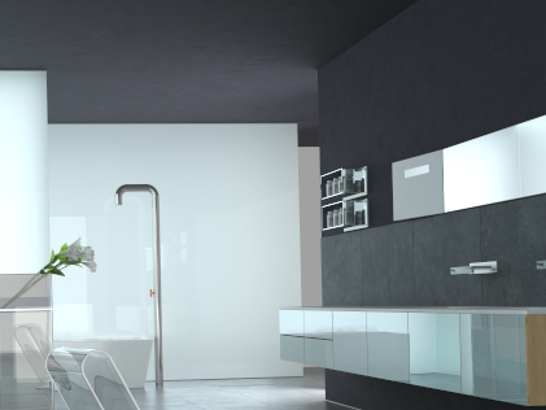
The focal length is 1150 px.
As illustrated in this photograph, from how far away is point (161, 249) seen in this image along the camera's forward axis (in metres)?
16.8

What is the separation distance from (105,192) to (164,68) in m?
4.07

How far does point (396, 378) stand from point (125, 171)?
28.2 feet

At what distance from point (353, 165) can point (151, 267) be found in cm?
529

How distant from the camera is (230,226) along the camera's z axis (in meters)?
17.0

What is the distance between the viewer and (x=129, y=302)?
16.6 meters

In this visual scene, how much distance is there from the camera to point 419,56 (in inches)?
414

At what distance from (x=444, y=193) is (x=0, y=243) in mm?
5127

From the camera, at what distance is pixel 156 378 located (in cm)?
1585

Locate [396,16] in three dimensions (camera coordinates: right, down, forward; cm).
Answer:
(113, -175, 1109)

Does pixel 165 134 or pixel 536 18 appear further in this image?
pixel 165 134

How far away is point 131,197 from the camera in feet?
54.8

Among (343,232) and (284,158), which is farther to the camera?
(284,158)

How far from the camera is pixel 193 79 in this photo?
13.7 m

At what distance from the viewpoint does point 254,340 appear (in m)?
17.0

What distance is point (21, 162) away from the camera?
41.3ft

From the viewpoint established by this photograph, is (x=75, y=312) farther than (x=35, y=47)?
Yes

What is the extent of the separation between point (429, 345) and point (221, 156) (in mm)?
9177

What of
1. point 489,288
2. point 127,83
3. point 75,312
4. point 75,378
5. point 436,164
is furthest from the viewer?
point 75,312

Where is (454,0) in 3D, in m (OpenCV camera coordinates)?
(1.46, -1.66, 9.79)

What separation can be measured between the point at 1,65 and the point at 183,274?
5.33 metres

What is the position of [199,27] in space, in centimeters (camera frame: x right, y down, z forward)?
(-72, -169, 1116)

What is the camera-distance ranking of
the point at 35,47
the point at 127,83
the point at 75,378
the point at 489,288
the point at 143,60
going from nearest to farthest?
the point at 75,378
the point at 489,288
the point at 35,47
the point at 143,60
the point at 127,83
